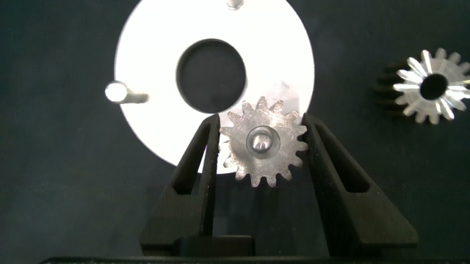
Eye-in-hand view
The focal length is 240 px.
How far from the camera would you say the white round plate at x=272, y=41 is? 155mm
